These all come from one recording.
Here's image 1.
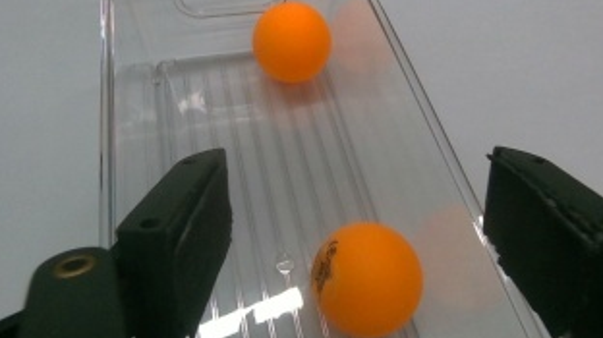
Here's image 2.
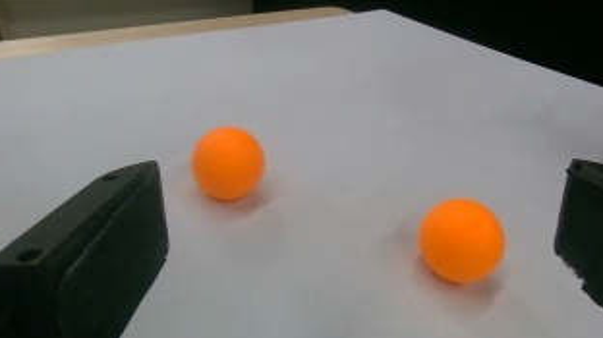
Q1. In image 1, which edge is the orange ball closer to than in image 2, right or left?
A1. right

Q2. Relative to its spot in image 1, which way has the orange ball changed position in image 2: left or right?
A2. left

